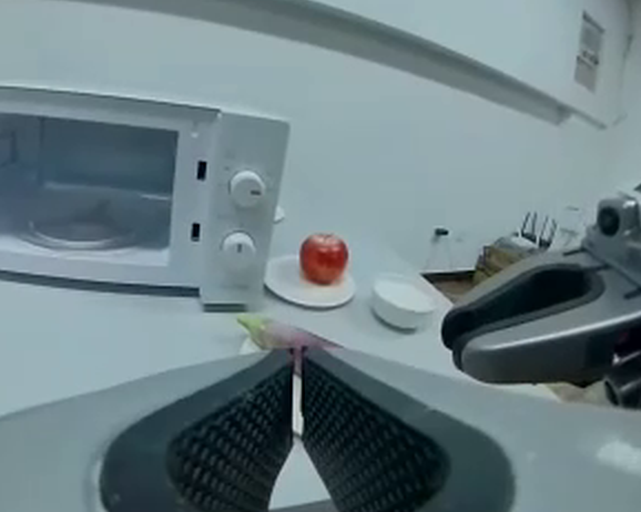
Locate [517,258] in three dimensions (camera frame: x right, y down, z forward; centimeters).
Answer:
(142.4, 5.7, 227.3)

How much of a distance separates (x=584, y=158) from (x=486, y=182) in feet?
4.491

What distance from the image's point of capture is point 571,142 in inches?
94.18

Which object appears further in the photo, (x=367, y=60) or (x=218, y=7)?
(x=367, y=60)

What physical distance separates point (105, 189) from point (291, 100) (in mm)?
1081

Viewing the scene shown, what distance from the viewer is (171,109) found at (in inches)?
12.90

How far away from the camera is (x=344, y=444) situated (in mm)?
93

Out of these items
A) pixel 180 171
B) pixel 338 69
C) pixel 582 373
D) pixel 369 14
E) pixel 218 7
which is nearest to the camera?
pixel 582 373

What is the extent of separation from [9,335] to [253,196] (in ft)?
1.048

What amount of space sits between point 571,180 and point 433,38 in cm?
211.7

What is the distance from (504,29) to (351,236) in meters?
1.788

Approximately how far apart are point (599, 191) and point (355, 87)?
2797 millimetres

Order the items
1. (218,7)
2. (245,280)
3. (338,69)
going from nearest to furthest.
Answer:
(245,280), (218,7), (338,69)

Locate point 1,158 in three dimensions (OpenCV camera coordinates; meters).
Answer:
(-0.524, -0.135, 0.402)

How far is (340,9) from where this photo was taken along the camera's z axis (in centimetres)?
120.6

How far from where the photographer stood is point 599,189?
2.690 meters

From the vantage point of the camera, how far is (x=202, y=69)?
122.7 cm

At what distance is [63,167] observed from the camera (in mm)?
538

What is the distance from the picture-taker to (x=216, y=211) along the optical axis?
1.218 ft

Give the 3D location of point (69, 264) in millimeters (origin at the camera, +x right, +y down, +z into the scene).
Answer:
(-324, 24, 379)

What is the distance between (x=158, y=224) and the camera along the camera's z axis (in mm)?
524

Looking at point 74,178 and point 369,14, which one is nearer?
point 74,178
